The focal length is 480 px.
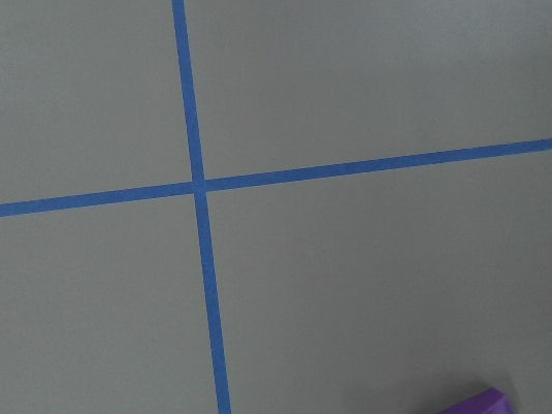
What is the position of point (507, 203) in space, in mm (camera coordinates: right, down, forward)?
(197, -3, 404)

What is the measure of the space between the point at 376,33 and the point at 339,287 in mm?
220

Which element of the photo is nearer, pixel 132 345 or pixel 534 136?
pixel 132 345

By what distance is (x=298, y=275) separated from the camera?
0.392 metres

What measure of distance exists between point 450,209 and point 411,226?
37mm

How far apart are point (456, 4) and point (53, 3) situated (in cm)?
34.6

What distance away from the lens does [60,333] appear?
0.382 m

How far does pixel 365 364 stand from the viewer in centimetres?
38.8

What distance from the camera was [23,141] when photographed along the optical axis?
393 millimetres

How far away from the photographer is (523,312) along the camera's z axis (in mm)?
396

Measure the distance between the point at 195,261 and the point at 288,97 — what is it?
0.514 ft

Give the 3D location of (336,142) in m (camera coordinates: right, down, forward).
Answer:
(0.051, -0.054, 0.403)

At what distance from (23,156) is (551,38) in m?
0.463

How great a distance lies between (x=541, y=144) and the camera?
16.11 inches

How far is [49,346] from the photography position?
0.381 meters

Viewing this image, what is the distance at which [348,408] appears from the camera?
385 mm

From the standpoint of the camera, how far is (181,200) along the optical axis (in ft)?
1.292

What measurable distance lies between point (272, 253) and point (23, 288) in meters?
0.198

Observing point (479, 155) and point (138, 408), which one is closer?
point (138, 408)

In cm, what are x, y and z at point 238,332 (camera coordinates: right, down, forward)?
(-3.0, 10.1, 38.7)
